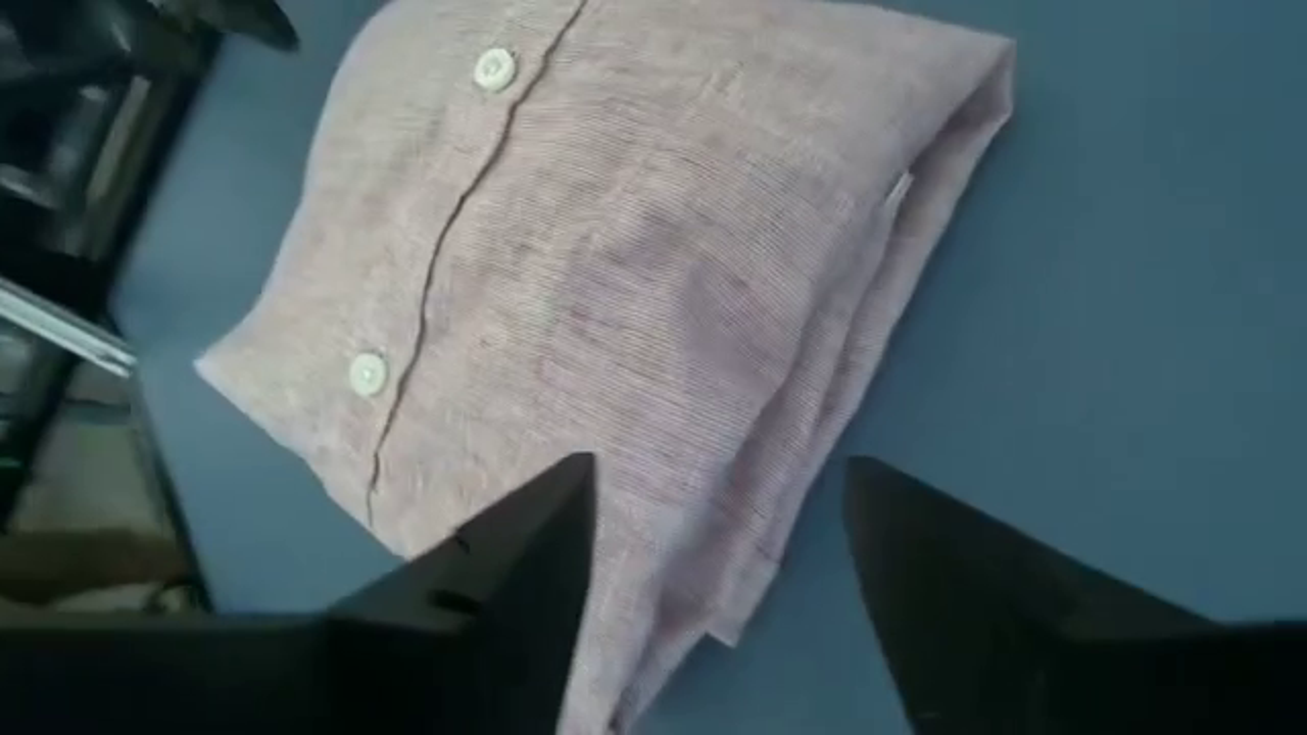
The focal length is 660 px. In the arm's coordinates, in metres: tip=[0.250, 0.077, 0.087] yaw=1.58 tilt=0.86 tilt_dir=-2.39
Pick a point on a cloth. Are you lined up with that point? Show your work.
Cloth: at (605, 246)
Going straight down, the gripper lands at: (910, 499)
Offset right in the image ≈ -0.047 m
Offset up in the image ≈ 0.062 m
Image right, in the arm's axes = (cos(yaw), sin(yaw)) = (cos(1.58), sin(1.58)) = (-0.009, 1.000)
Image up, in the arm's axes = (-sin(yaw), cos(yaw)) = (-1.000, -0.009)
Move = offset right × image right + offset up × image up = -0.047 × (-0.009, 1.000) + 0.062 × (-1.000, -0.009) = (-0.062, -0.048) m
Target = tip + move = (0.250, 0.077) + (-0.062, -0.048) = (0.188, 0.029) m
Length of the move = √((-0.062)² + (-0.048)²) = 0.078 m
Lined up (within 0.02 m)? 0.078 ≥ 0.02, so no
